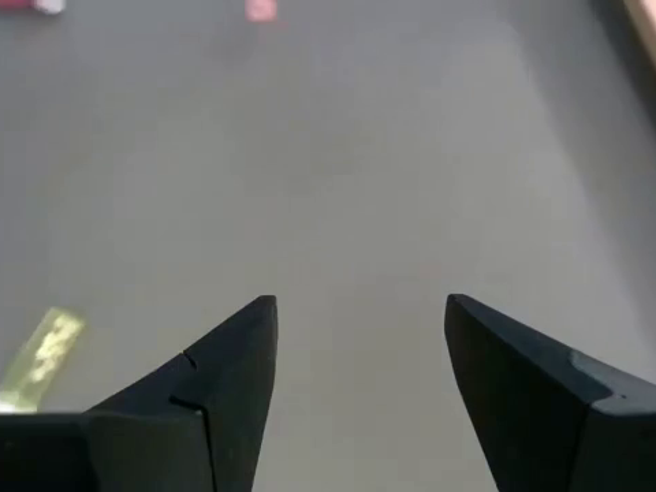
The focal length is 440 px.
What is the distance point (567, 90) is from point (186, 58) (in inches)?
10.85

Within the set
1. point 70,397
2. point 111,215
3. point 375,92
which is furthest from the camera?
point 375,92

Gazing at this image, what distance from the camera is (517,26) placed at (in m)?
0.326

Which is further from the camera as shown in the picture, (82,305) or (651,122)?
(651,122)

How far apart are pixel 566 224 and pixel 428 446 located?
6.61 inches

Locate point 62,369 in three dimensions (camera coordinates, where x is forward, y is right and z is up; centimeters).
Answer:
(27.0, -16.4, -7.6)

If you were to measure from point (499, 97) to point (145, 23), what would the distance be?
0.869ft

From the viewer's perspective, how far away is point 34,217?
0.961 feet

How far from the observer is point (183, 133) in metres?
0.307

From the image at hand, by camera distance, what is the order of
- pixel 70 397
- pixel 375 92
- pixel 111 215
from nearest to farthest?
1. pixel 70 397
2. pixel 111 215
3. pixel 375 92

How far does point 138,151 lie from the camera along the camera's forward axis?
30.4 cm

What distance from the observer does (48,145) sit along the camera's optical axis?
305 mm

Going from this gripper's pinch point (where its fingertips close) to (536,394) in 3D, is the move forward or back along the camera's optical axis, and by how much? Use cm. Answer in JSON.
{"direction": "back", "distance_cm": 3.8}

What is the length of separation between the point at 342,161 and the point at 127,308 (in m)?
0.169

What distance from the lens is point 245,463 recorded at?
7.7 centimetres

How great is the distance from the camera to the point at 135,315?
10.95 inches

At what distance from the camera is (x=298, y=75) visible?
0.318 m

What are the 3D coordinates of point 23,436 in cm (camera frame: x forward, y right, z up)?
(3.4, -2.4, -1.5)

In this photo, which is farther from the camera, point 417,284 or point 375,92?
point 375,92

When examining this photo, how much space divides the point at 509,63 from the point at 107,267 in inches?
12.32

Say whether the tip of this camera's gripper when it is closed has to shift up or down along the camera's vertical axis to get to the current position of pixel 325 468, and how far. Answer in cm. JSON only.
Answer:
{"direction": "down", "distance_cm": 11.1}

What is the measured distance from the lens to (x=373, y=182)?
299 mm

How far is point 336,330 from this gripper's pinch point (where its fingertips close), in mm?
170

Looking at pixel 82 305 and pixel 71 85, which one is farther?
pixel 71 85

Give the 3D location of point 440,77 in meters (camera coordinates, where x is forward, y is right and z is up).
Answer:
(0.317, 0.081, 0.121)

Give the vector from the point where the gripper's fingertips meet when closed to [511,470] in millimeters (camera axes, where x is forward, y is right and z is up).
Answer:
(-29, 23, -22)

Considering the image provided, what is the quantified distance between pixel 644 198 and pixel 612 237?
3.7cm
